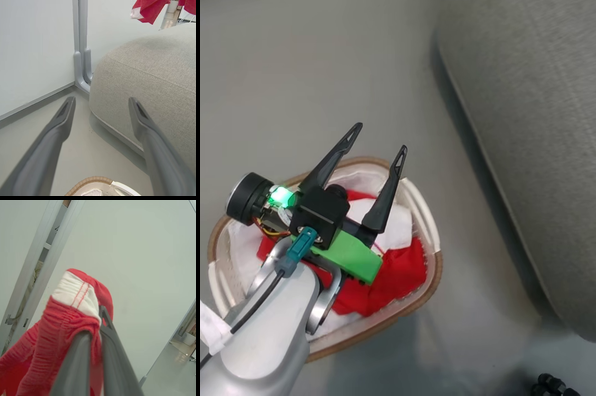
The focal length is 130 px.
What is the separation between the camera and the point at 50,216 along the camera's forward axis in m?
0.395

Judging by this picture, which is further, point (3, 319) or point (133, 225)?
point (133, 225)

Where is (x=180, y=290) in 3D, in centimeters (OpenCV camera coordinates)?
(45.4, -4.3, 75.3)

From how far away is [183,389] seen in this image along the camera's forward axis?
1.496 metres

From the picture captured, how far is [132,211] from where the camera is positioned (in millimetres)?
482

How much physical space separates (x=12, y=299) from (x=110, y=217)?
0.421 meters

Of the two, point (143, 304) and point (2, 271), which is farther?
point (143, 304)

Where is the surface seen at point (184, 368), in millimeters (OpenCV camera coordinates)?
(1412, 1145, 2090)

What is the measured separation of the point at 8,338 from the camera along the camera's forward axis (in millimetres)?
451

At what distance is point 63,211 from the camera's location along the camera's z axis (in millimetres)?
402

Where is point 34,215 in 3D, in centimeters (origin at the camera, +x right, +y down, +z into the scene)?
(-17.8, -23.2, 37.5)

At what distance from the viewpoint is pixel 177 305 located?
31.30 inches

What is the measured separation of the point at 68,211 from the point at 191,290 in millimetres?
786

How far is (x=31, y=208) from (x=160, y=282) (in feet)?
1.956

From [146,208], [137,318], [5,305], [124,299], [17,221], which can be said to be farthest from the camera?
[137,318]

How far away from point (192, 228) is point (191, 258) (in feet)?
0.475

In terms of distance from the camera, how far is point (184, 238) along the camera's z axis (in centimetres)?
63.2

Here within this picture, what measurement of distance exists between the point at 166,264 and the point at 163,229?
0.504 feet

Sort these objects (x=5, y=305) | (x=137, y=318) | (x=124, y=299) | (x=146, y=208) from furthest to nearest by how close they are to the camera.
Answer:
(x=137, y=318)
(x=124, y=299)
(x=146, y=208)
(x=5, y=305)

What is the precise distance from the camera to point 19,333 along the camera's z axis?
46.4 cm

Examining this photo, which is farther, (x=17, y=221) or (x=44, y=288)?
(x=44, y=288)

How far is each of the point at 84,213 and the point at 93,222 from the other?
3.8cm

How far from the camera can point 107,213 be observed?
0.447m
